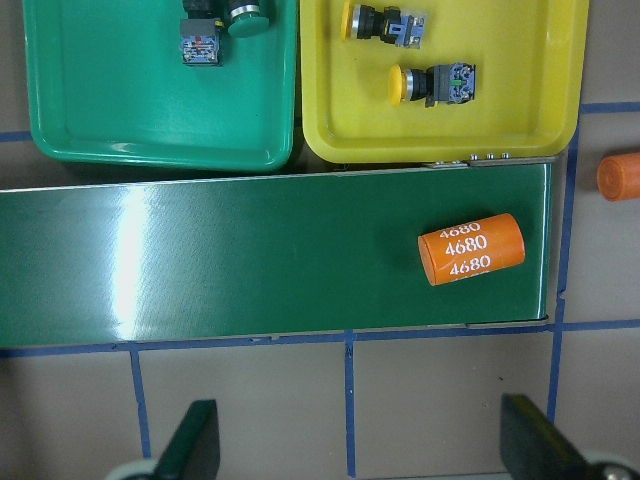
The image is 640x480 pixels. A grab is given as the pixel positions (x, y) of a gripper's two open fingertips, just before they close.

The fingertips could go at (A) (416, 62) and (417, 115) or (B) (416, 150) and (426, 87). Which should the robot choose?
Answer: A

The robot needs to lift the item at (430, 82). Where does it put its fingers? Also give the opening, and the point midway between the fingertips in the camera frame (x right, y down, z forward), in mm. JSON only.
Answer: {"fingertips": [[427, 118], [429, 56]], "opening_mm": 59, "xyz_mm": [105, -151, 460]}

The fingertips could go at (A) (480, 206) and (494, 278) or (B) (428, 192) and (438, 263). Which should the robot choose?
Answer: A

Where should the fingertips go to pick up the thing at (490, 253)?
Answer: [[463, 211], [474, 281]]

